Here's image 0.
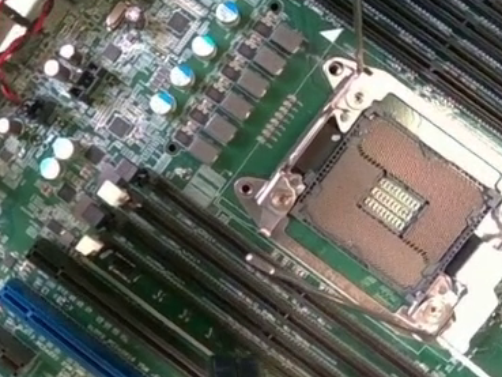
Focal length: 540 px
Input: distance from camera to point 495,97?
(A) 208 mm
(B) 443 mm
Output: A
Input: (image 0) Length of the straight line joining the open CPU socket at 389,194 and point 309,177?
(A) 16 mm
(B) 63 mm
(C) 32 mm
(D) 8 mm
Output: C
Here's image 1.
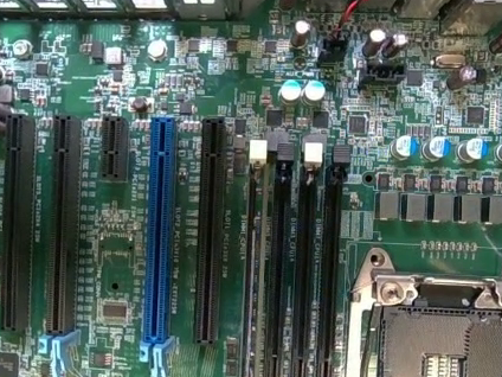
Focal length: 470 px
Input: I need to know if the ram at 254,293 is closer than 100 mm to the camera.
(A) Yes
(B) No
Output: B
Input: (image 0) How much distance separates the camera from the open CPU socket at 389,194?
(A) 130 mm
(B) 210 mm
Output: B
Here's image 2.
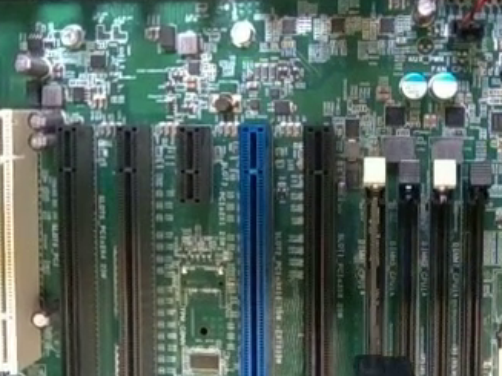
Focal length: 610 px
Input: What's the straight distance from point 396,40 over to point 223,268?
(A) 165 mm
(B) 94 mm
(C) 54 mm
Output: B
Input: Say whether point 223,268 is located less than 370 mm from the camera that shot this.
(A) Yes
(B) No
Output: A
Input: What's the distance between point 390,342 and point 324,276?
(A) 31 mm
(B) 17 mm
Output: A
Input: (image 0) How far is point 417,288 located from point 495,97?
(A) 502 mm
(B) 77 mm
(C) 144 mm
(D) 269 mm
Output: B
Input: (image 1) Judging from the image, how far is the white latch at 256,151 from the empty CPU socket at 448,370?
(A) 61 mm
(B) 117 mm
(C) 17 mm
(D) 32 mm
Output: B
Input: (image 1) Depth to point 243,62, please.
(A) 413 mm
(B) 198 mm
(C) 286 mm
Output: B
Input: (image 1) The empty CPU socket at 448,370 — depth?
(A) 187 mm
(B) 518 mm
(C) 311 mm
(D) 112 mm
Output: A
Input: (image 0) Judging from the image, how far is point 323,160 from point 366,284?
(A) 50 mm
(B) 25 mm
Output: A
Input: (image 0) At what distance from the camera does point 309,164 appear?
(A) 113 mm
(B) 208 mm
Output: B
